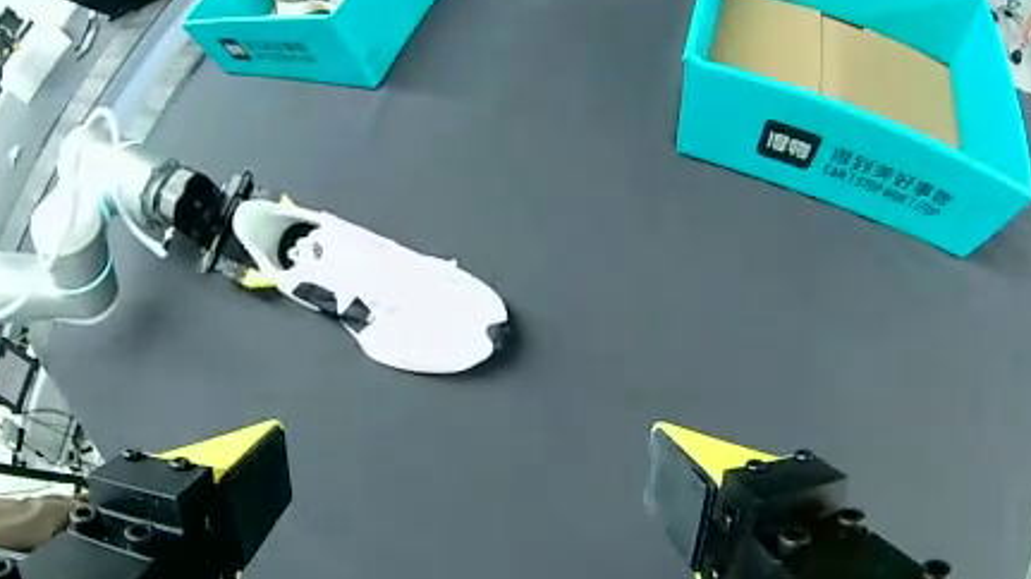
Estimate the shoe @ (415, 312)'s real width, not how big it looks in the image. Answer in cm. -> It's about 9.4 centimetres across.
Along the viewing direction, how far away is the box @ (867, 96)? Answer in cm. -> 43.7 centimetres from the camera.
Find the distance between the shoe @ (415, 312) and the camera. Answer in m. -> Around 0.441 metres.
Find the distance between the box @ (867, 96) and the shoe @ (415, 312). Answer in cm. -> ~56.9 centimetres
